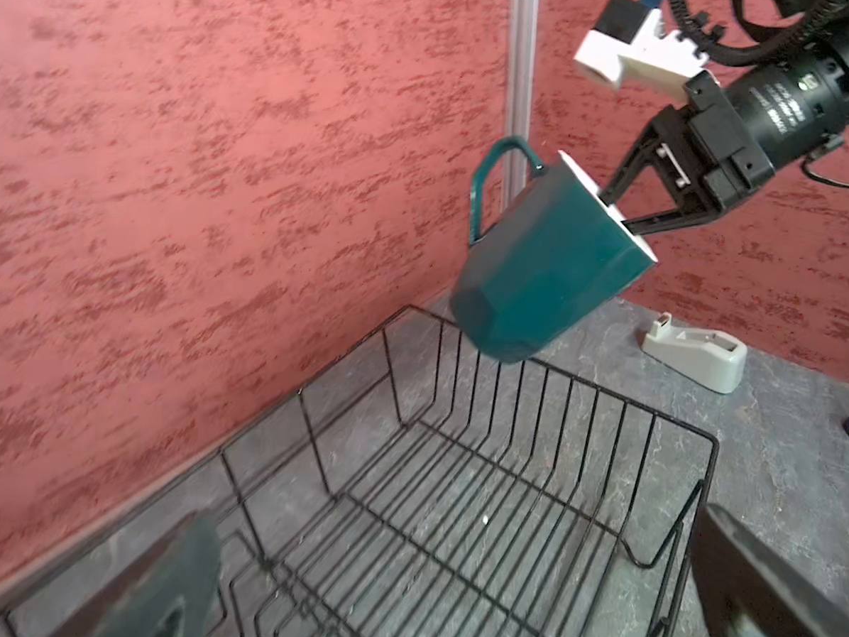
Tell me whether the teal mug located at (560, 256) is left or right of the end effector. Tell me briefly.

Going by the photo, right.

does the dish rack located at (456, 522) fall within 20 inches of gripper tips
True or false?

true

